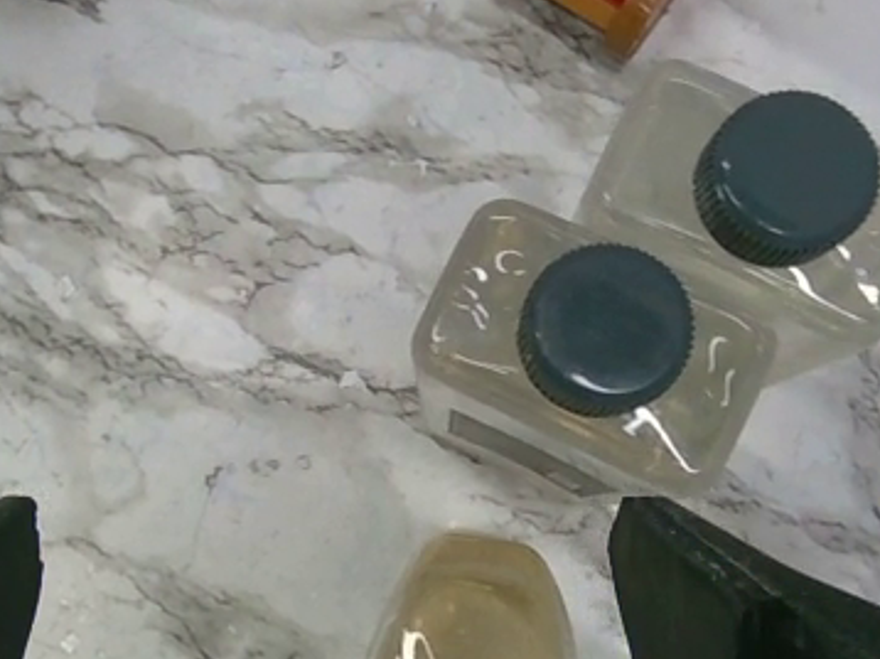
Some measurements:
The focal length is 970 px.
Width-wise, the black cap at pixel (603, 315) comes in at 3.5 centimetres.
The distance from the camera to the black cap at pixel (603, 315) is 19.8 centimetres.
